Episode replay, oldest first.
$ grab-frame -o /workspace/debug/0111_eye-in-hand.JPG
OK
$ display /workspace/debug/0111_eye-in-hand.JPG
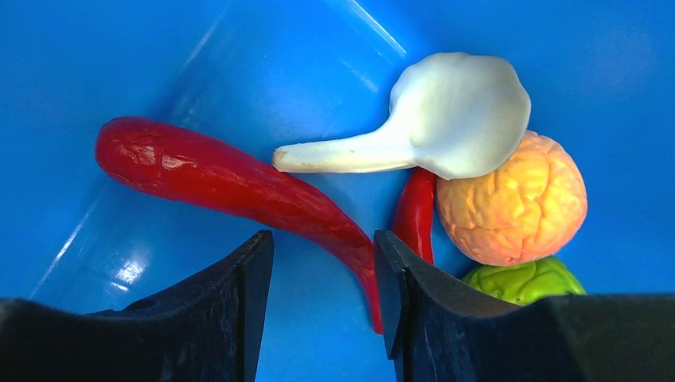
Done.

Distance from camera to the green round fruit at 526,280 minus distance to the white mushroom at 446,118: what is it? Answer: 2.2 cm.
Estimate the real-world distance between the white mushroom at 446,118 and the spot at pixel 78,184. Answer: 14.8 cm.
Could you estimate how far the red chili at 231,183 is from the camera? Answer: 12.8 cm.
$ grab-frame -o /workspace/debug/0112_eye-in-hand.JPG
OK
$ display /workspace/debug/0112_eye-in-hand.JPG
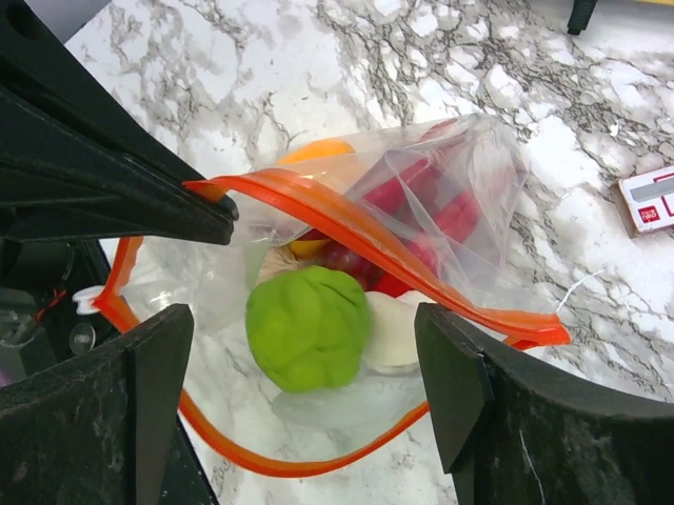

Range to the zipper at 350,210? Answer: 14.6 cm.
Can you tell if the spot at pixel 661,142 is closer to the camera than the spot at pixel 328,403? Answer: No.
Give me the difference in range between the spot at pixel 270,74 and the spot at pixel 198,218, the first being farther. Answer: 27.4 cm.
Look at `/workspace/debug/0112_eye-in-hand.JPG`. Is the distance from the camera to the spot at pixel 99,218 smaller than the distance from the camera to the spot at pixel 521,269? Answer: Yes.
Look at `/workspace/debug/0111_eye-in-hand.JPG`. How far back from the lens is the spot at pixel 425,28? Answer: 15.3 cm.
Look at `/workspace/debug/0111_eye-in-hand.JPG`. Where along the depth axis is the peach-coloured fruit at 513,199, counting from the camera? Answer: 14.2 cm.
